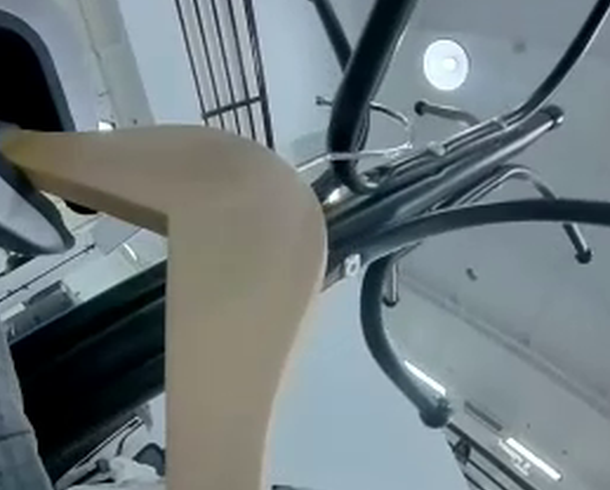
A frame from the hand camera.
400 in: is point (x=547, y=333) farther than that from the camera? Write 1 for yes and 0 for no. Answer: 0
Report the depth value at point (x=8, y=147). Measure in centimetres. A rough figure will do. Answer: about 11 cm
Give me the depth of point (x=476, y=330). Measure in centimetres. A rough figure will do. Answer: about 576 cm
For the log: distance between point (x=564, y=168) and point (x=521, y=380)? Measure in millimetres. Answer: about 3437 mm
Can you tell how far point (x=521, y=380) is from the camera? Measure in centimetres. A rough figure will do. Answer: about 532 cm
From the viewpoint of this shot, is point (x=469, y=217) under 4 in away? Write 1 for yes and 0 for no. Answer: 0
